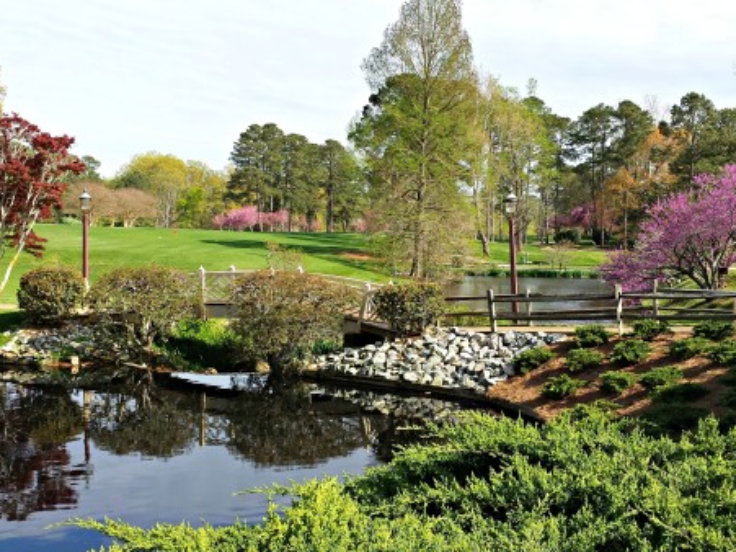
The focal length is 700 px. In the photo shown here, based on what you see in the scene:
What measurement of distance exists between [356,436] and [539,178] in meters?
55.2

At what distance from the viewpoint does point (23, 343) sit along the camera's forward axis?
882 inches

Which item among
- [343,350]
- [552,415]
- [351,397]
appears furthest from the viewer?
[343,350]

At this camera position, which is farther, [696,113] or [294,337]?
[696,113]

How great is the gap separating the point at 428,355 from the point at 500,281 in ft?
103

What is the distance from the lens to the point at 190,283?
2129 cm

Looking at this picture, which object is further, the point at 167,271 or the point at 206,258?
the point at 206,258

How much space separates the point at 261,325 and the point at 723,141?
44568 millimetres

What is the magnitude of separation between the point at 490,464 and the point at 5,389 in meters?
15.4

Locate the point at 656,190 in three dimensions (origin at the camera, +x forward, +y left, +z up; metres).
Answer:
(57.16, -23.69, 7.03)

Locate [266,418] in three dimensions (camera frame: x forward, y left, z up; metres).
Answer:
(15.34, 2.20, -3.11)

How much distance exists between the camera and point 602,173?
7892cm

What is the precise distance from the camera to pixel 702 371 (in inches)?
565

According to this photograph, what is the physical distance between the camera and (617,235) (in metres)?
66.3

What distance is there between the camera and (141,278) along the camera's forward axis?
793 inches

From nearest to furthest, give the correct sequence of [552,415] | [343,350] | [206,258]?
[552,415] < [343,350] < [206,258]

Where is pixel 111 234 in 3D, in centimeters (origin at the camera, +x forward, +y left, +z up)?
(5486, 1988, 323)

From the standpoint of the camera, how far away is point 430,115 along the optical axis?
3832 cm

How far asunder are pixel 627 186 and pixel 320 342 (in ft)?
160

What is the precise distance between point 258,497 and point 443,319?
1124 cm

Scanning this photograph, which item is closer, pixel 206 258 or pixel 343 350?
pixel 343 350

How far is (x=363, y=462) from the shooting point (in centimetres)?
1205

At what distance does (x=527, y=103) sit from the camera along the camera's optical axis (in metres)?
68.7
